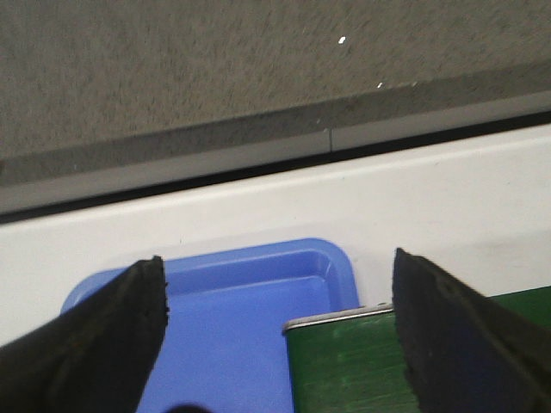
What is the distance between the camera and pixel <364, 347>?
28.2cm
What's the 3D distance pixel <221, 354> to pixel <364, 347>?
13.6cm
Would pixel <398, 219> be more than 19cm from the camera in this shot?
Yes
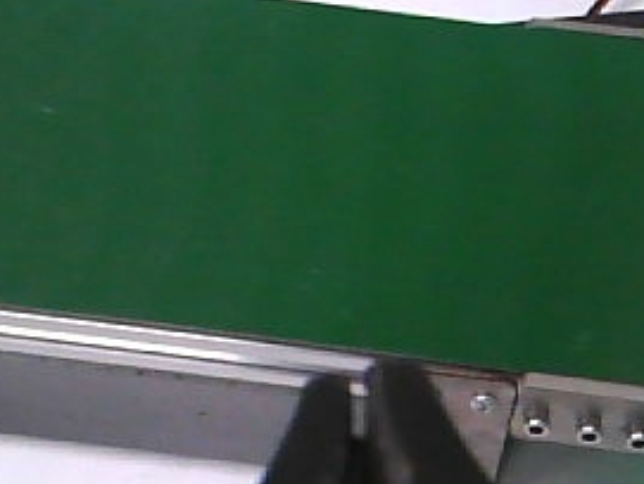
What is the distance between the camera and pixel <550, 297>?
34.5cm
What's the 3D distance pixel <293, 136> to pixel <469, 183>?
5.9cm
Would pixel <293, 136> be more than 72cm from the camera in this shot?
No
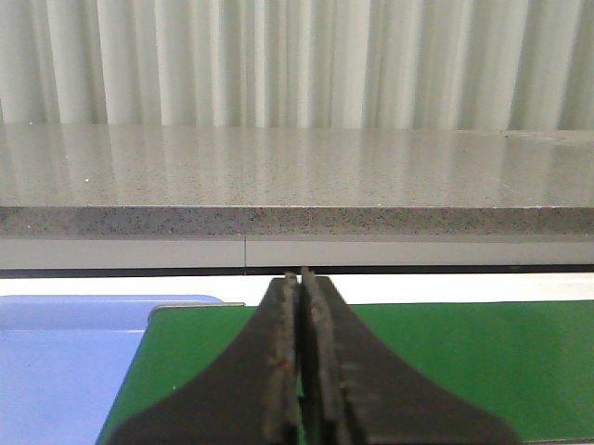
What is the distance between the camera and pixel <372, 98>?
108.8cm
What's the 3D distance pixel <113, 373> to pixel <372, 98>?
86.0cm
Would pixel <49, 273> be more than 40cm from the camera in this shot?
Yes
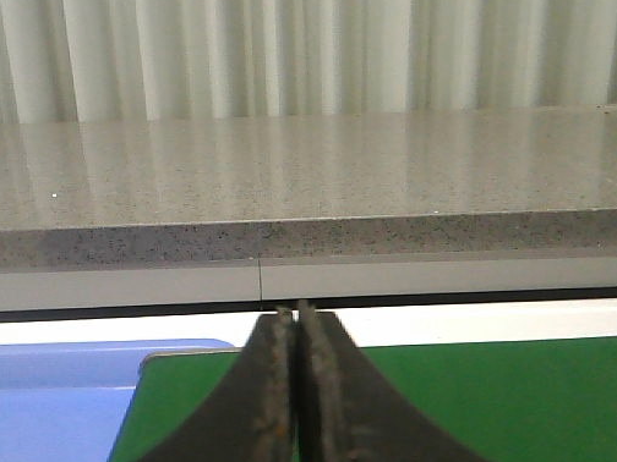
What is the distance between the camera and pixel <403, 66>?
105.2cm
What's the 3D distance pixel <560, 81> to pixel <595, 326>?
68.5cm
Would pixel <595, 326> be more than 130cm from the camera in this shot?
No
